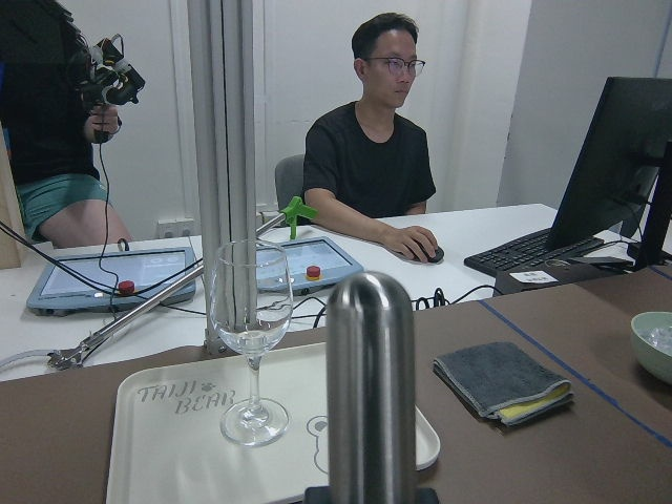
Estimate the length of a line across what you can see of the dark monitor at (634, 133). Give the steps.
Real size ≈ 32.8 cm
Endpoints: (608, 228), (650, 77)
Size in pixels = √((650 - 608)² + (228 - 77)²) = 157 px
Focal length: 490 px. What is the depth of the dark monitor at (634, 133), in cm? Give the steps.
Distance from the camera = focal length · real size / size in pixels = 490 · 32.8 / 157 = 102.4 cm
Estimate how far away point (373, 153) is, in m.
1.573
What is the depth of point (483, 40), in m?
2.349
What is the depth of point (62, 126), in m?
1.437
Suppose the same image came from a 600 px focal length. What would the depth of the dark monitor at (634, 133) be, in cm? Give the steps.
Distance from the camera = focal length · real size / size in pixels = 600 · 32.8 / 157 = 125.4 cm
